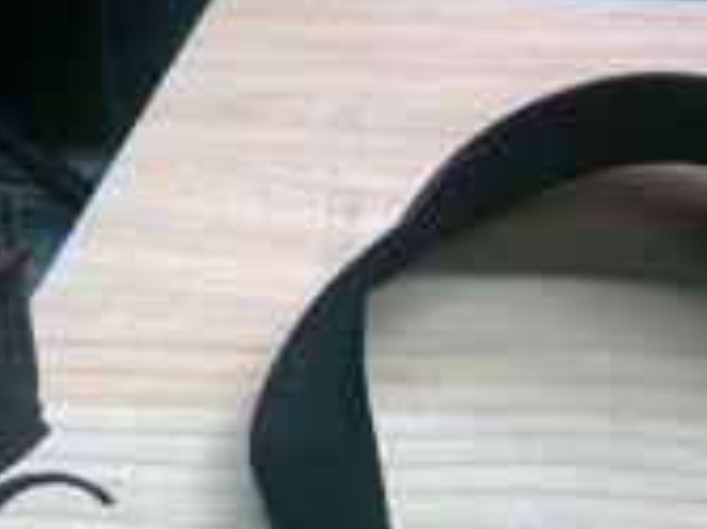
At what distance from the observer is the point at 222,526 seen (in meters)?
0.19

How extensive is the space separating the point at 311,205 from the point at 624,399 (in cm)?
12.3

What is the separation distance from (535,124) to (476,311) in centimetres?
5.5

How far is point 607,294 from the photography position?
0.839 ft

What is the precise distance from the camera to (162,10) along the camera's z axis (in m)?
1.43

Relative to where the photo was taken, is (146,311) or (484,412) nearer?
(484,412)

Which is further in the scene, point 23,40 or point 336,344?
point 23,40

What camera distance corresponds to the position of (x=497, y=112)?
365 mm

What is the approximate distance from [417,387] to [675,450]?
60 millimetres

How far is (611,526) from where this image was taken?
0.19 m

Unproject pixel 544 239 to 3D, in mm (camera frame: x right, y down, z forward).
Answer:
(59, -8, 280)

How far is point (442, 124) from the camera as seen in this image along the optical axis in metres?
0.35

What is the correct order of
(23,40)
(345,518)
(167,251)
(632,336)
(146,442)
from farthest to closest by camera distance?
(23,40), (167,251), (632,336), (146,442), (345,518)

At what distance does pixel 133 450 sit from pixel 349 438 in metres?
0.05

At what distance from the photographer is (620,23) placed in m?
0.47

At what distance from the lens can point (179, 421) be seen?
0.695ft

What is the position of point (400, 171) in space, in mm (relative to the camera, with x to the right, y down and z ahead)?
(16, -33, 318)

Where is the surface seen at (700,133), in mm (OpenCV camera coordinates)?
(85, -32, 220)

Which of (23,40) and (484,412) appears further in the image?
(23,40)

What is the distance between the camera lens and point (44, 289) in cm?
25.5

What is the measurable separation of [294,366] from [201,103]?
0.617ft

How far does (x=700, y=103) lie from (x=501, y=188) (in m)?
0.06

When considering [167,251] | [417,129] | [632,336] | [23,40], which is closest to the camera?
[632,336]
